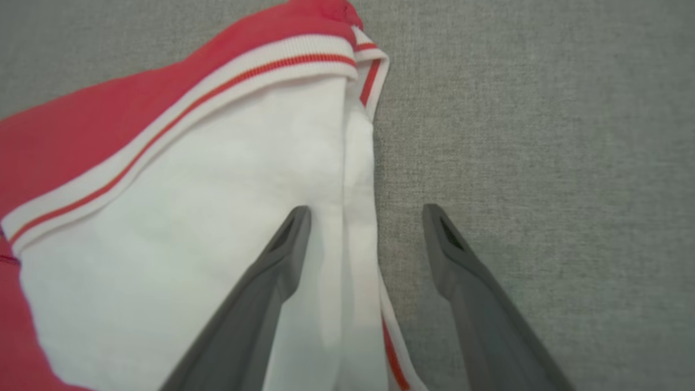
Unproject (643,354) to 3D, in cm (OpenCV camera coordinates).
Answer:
(10.4, 5.6, 9.2)

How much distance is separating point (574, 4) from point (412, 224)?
0.123 m

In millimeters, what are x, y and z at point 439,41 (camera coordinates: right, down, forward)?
(41, -69, 125)

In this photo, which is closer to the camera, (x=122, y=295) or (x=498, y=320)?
(x=498, y=320)

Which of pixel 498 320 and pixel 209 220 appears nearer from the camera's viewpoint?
pixel 498 320

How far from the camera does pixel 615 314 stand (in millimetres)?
95

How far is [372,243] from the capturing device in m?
0.111

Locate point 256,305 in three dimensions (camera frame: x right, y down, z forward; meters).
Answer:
(-0.022, 0.027, 0.071)

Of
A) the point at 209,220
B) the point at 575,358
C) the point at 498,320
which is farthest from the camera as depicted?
the point at 209,220

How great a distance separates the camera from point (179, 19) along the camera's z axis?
15.5cm

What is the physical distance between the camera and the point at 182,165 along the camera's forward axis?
0.425 ft

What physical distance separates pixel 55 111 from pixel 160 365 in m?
0.153

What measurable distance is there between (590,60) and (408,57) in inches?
3.00

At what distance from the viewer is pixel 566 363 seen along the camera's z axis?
0.313 feet

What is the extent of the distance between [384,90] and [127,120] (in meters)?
0.132

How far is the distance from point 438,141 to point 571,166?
0.168 feet

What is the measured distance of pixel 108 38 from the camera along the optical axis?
16.3 cm

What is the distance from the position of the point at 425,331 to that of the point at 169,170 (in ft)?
0.425

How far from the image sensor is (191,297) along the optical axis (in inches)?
4.86

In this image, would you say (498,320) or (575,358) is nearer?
(498,320)

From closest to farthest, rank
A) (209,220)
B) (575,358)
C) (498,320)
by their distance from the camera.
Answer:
(498,320), (575,358), (209,220)

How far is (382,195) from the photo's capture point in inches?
4.58

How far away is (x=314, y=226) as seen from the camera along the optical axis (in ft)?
0.372
